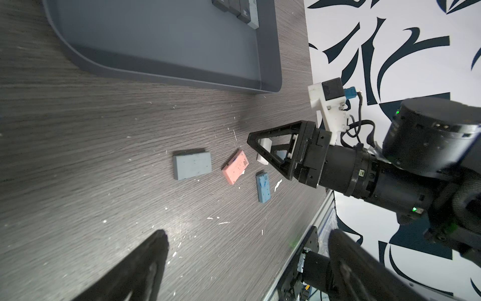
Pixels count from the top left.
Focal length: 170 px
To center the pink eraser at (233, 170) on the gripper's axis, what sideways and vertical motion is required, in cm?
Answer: The gripper should go 1.7 centimetres left and 5.3 centimetres down.
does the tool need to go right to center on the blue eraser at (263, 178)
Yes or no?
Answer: yes
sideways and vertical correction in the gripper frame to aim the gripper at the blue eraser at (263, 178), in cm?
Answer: The in-plane displacement from the gripper axis to the blue eraser at (263, 178) amounts to 3.3 centimetres right and 9.5 centimetres down.
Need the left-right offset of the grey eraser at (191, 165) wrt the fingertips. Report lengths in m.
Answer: Just about 0.062 metres left.
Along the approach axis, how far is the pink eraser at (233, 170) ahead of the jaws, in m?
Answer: 0.139 metres.
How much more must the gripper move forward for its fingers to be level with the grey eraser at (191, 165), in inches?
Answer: Roughly 3.9 inches.
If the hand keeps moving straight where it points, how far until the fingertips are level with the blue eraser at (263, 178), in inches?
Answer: Estimated 7.0 inches.
